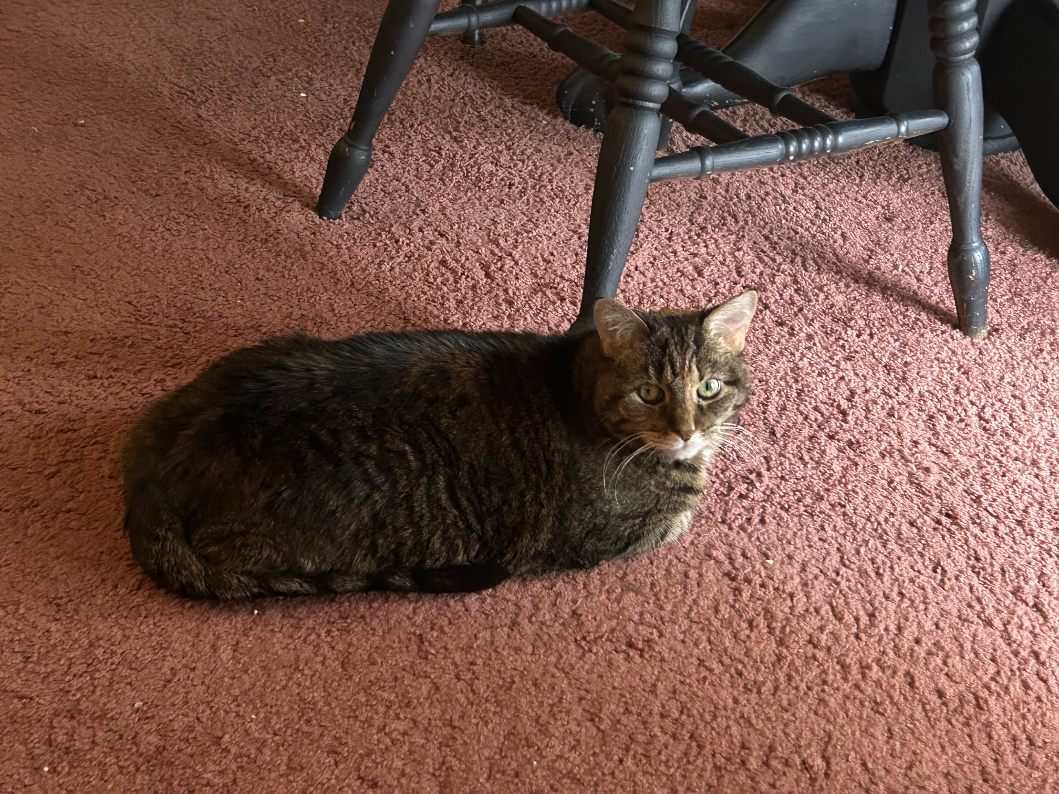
- What is the distance between the camera and pixel x=115, y=110?
- 51.2 inches
- What is the distance between the camera and pixel x=767, y=505?
- 37.4 inches
- What is the distance between the camera and the chair stretcher rung near x=798, y=144?
- 39.6 inches
- What is the distance between the camera and the tabby cat near x=433, y=453?
- 34.1 inches
- What is the distance between the camera and pixel x=647, y=510?
- 35.5 inches
- What is the distance between the camera and pixel x=1046, y=413?
- 41.0 inches
- Give me the direct distance from the chair stretcher rung near x=798, y=144 to the tabby cat near x=433, y=453.
- 15.5 inches
- Estimate the true distance between pixel x=115, y=110 and pixel x=1046, y=413.
- 37.1 inches
